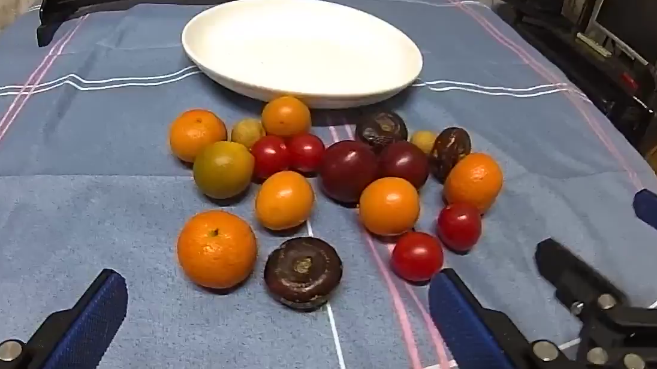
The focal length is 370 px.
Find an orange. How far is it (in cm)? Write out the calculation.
Location: (217, 242)
Edges: (179, 237), (254, 262)
Size in pixels = √((254 − 179)² + (262 − 237)²) = 79 px
Physical size ≈ 4.2 cm
Depth = focal length × physical size ÷ size in pixels = 370 × 4.2 ÷ 79 = 19.7 cm
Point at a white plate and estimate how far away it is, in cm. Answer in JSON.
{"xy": [334, 56], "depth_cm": 39.9}
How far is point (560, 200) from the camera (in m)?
0.25
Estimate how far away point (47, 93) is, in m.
0.33
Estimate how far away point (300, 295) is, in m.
0.18
